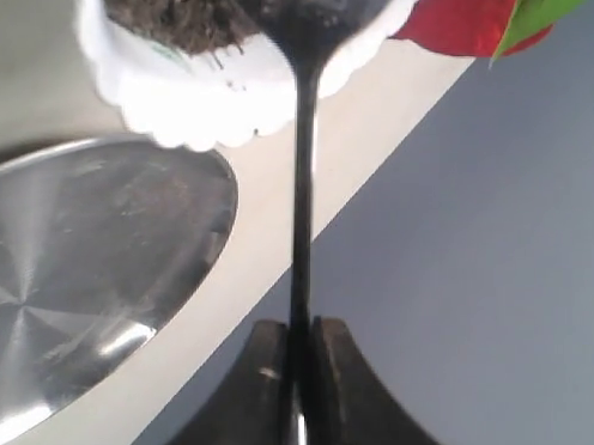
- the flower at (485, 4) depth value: 34 cm
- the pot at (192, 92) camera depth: 15 cm
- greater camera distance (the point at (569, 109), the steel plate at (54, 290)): the point at (569, 109)
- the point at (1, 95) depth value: 21 cm
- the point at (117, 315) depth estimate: 40 cm
